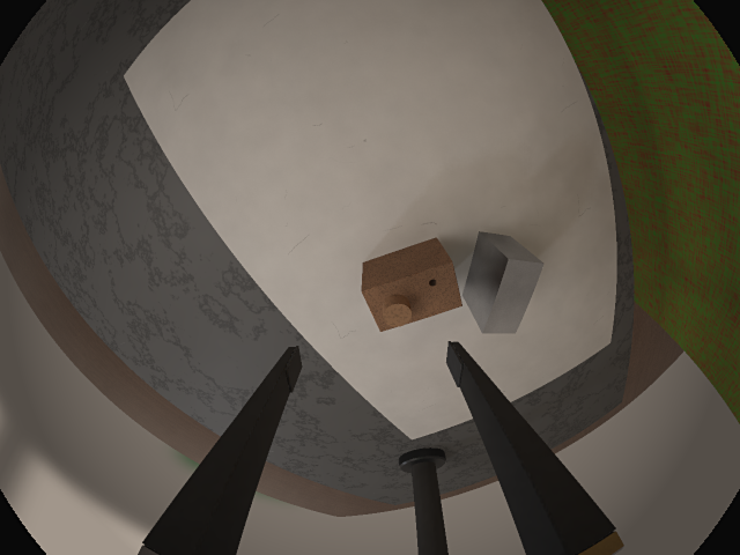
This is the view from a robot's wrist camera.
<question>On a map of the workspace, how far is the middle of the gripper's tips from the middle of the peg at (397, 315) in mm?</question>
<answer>approx. 23 mm</answer>
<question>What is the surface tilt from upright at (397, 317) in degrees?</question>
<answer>approx. 90°</answer>
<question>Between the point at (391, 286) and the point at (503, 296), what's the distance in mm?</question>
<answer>approx. 84 mm</answer>
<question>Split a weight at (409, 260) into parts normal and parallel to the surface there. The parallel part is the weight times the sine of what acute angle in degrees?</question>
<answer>approx. 90°</answer>
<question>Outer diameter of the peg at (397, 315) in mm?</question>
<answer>approx. 20 mm</answer>
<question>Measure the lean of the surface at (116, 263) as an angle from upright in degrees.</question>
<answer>approx. 90°</answer>
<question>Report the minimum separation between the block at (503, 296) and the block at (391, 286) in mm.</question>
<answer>approx. 20 mm</answer>
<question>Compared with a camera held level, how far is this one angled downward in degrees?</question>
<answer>approx. 62°</answer>
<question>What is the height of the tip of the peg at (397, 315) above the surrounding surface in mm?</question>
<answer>approx. 12 mm</answer>
